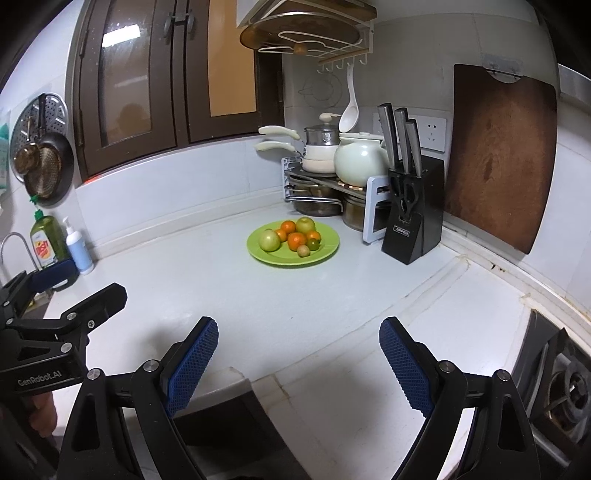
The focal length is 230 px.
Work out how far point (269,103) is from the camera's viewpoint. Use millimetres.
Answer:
697 mm
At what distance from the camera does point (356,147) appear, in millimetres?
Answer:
468 mm
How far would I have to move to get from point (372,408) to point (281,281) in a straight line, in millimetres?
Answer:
287 mm
